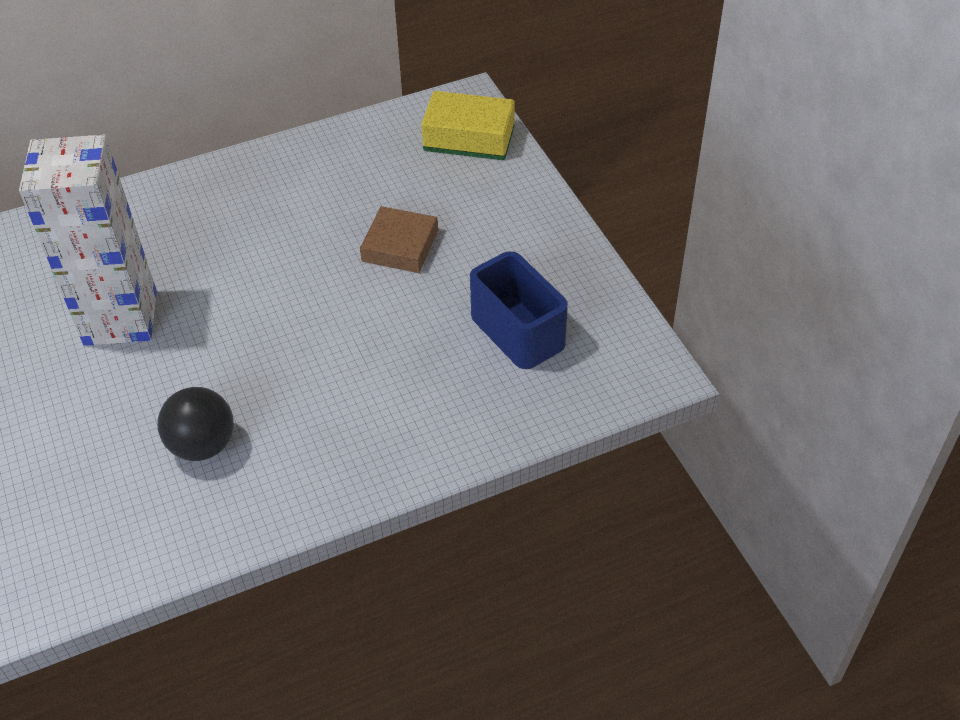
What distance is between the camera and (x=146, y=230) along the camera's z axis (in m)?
1.302

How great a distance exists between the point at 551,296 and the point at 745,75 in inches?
22.96

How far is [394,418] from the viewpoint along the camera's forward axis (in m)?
1.136

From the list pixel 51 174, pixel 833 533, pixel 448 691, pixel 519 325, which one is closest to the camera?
pixel 51 174

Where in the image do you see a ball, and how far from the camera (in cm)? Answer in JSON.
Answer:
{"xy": [195, 423], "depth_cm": 106.2}

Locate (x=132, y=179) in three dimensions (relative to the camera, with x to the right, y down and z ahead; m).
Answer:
(-0.386, -0.200, 1.355)

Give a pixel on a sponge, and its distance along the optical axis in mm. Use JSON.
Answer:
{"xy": [468, 125], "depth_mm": 1342}

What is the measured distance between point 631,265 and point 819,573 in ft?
2.912

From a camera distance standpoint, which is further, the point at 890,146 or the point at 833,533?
the point at 833,533

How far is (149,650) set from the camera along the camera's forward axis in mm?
1997

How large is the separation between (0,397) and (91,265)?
0.164m

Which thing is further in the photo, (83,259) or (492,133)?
(492,133)

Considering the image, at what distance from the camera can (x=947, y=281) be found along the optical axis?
1322mm

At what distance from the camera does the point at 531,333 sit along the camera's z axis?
1.131 metres

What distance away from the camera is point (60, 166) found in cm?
105.9

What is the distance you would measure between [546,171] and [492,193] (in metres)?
0.069

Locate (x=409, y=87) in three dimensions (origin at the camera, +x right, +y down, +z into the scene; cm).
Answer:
(-16.9, -65.3, 292.3)

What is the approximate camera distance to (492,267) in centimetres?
118.2

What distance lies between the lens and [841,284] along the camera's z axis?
1521mm
